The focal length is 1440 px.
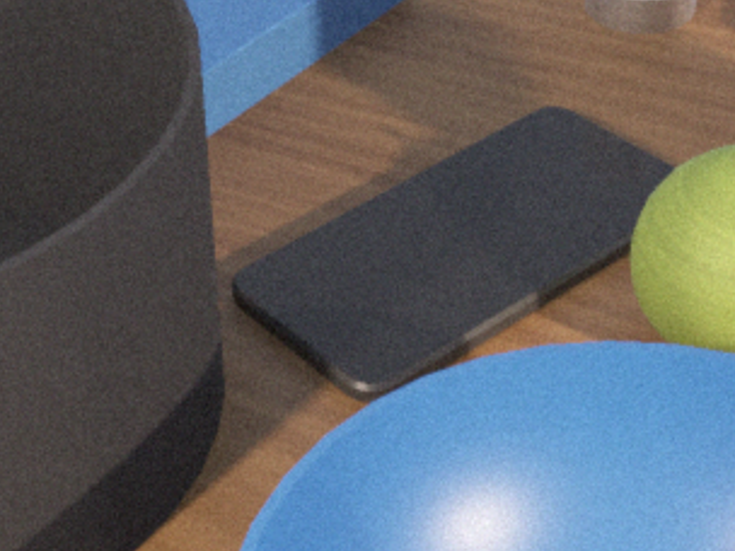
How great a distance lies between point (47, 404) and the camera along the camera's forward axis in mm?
336

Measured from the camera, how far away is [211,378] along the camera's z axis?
411mm

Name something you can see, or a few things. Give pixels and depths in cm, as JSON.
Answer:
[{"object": "phone", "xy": [453, 252], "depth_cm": 47.9}]

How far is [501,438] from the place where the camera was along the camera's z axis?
0.37 metres

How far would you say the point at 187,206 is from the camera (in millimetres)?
363

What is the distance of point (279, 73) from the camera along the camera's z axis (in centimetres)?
56.9
